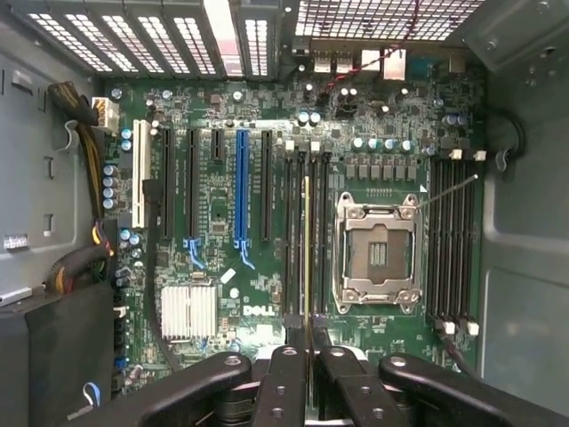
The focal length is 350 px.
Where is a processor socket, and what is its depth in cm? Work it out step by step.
Location: (378, 237)
Edge pixels: (376, 303), (378, 204)
Size in the image = sqrt((378 - 376)^2 + (303 - 204)^2) = 99 px
Real size: about 8.4 cm
Distance = focal length * real size / size in the image = 350 * 8.4 / 99 = 29.7 cm
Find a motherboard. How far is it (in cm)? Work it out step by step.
Location: (316, 197)
Edge pixels: (121, 233), (481, 209)
Size in the image = sqrt((481 - 121)^2 + (233 - 209)^2) = 361 px
Real size: about 30.6 cm
Distance = focal length * real size / size in the image = 350 * 30.6 / 361 = 29.7 cm
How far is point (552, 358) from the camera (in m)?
0.23
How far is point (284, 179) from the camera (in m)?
0.29
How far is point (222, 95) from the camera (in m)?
0.29
